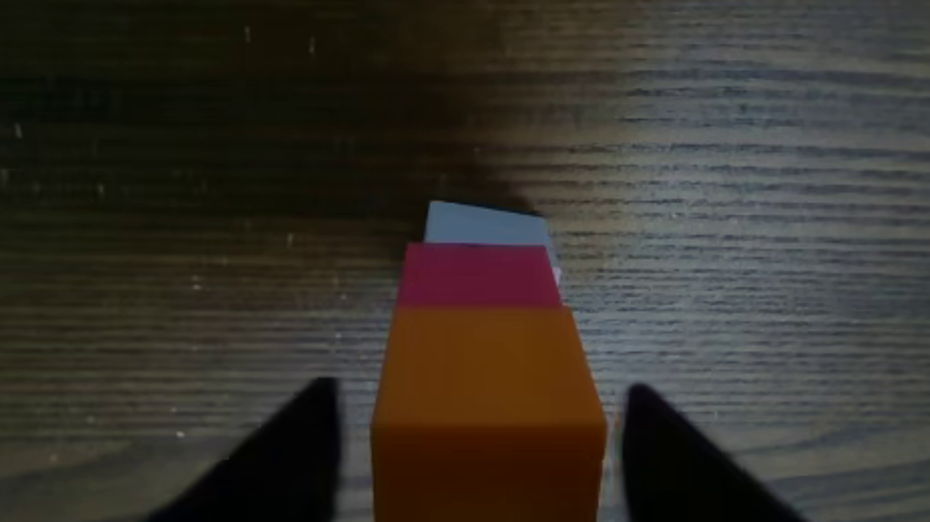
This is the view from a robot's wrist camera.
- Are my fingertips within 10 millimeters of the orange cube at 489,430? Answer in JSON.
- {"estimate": false}
